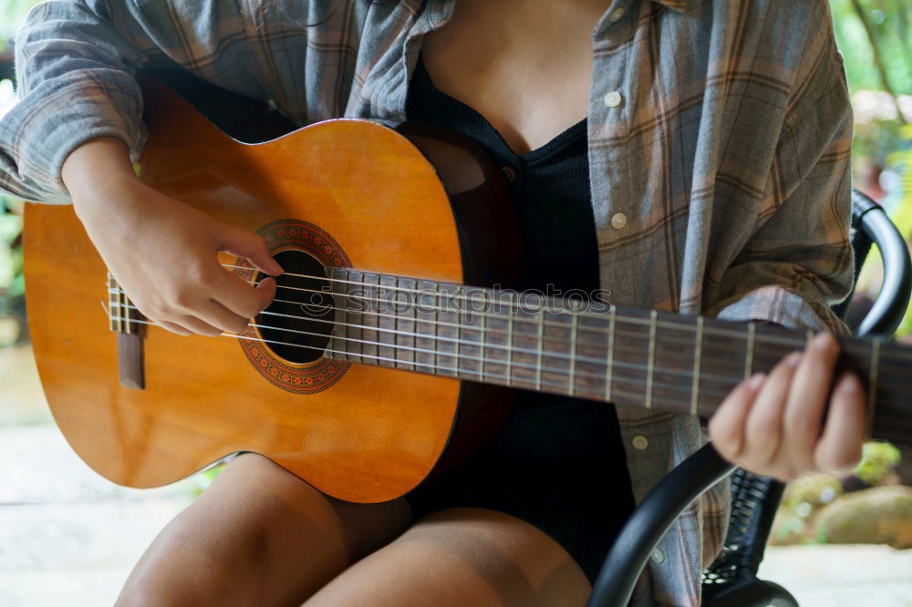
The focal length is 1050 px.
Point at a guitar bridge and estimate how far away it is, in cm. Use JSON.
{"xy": [127, 335], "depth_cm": 102.9}
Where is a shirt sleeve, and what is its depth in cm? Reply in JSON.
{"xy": [802, 216], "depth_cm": 87.7}
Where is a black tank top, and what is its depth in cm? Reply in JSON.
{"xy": [541, 426], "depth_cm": 92.2}
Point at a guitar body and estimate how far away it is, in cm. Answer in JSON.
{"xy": [280, 396], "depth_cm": 94.4}
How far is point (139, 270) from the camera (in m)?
0.895
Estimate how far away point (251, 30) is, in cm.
102.0
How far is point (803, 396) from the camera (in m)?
0.676
